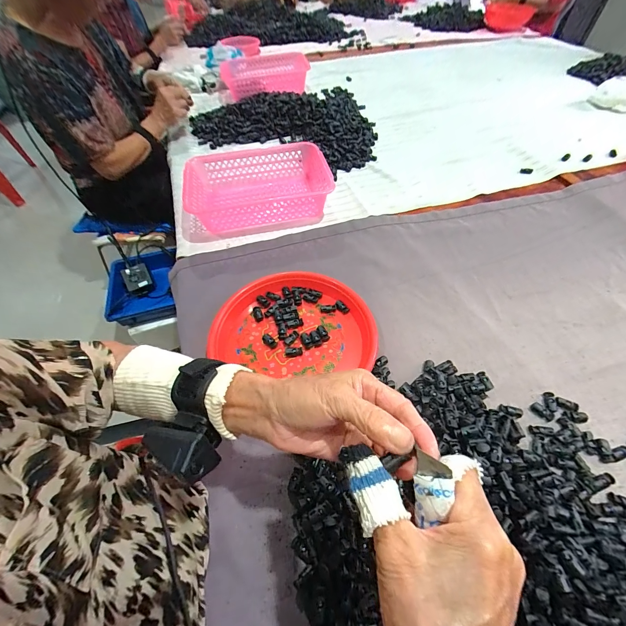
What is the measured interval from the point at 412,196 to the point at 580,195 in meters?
0.379

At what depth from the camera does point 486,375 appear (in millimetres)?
444

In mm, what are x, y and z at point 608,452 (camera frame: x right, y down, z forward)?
(376, 177, 380)

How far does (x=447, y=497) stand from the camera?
0.162m

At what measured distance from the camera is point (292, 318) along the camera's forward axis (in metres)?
0.506

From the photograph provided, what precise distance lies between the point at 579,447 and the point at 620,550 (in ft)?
0.350

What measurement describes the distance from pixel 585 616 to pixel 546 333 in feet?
1.157

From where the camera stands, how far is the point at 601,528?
327mm

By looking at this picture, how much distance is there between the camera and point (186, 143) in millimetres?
924

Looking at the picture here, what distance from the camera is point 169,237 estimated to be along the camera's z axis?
1041mm

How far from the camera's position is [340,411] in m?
0.197

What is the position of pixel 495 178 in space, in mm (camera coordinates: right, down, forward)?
(452, -333, 740)

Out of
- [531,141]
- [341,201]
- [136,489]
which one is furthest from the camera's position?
[531,141]

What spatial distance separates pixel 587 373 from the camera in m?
0.448

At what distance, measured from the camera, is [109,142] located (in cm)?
79.0

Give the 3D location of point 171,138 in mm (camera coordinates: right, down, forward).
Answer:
(-443, -547, 940)

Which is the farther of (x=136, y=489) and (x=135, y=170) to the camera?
(x=135, y=170)

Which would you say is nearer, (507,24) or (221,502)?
(221,502)

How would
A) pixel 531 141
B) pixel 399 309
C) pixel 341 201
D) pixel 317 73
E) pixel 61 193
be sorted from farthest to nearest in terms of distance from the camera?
1. pixel 61 193
2. pixel 317 73
3. pixel 531 141
4. pixel 341 201
5. pixel 399 309

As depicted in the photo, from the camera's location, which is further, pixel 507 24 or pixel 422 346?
pixel 507 24

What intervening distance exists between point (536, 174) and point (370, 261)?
0.543 metres

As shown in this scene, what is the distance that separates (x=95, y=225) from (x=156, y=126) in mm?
387

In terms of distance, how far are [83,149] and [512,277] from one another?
1.052 m
